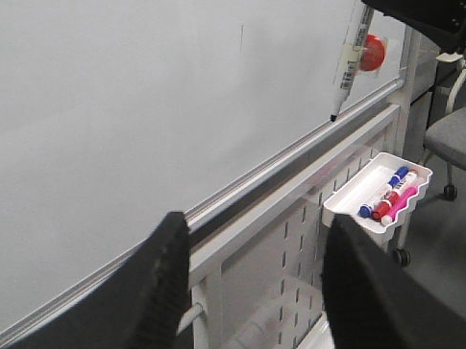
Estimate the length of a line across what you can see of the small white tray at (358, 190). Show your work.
Real size ≈ 9.2 cm
Edge pixels: (353, 178), (406, 218)
Size in the image = √((406 - 353)² + (218 - 178)²) = 66 px
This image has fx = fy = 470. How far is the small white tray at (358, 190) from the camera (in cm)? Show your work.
Distance = focal length · real size / size in the image = 470 · 9.2 / 66 = 65.5 cm
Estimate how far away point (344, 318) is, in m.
0.10
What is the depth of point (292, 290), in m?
0.61
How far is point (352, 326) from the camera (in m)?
0.09
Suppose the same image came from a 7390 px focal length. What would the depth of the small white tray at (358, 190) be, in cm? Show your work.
Distance = focal length · real size / size in the image = 7390 · 9.2 / 66 = 1030.1 cm
